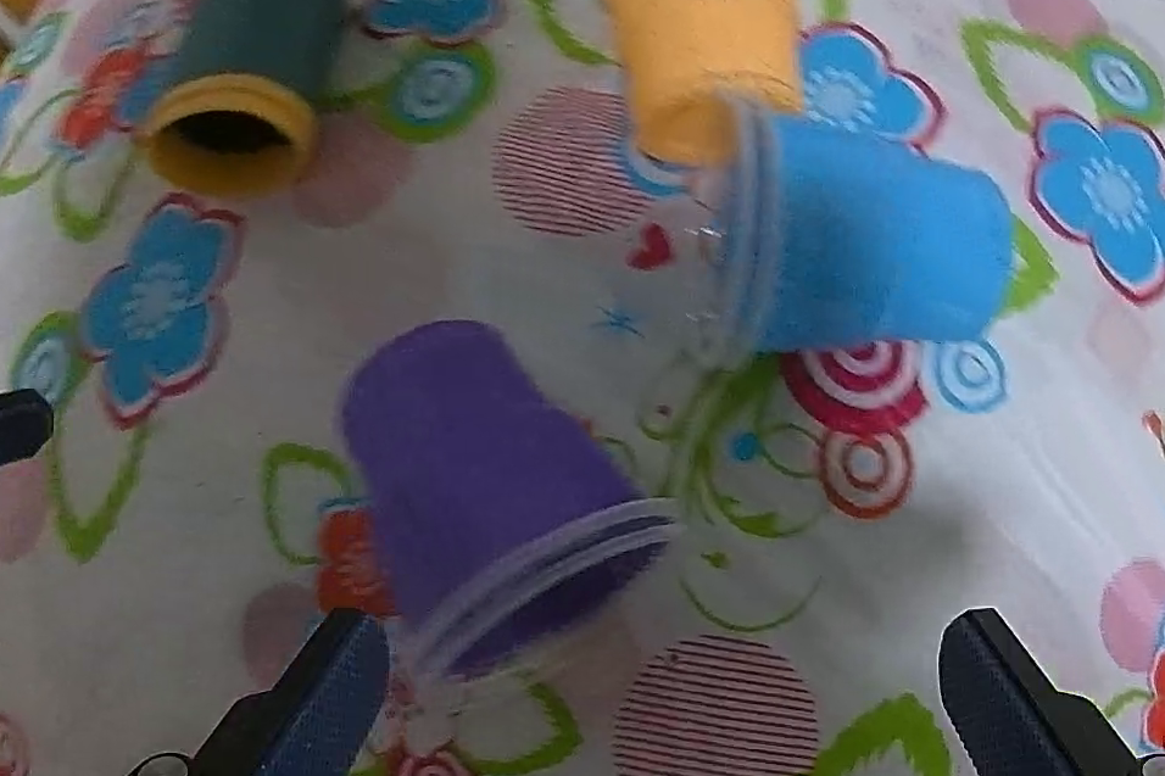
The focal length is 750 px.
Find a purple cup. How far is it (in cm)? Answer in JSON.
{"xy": [499, 489], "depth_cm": 15.5}
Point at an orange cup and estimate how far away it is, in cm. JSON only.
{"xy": [706, 26], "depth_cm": 20.2}
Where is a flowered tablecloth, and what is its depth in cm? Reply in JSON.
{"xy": [1096, 434], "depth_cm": 21.9}
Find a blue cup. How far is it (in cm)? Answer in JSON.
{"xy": [864, 257], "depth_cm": 17.5}
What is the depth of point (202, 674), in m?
0.207
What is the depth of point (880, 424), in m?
0.222
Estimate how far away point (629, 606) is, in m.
0.211
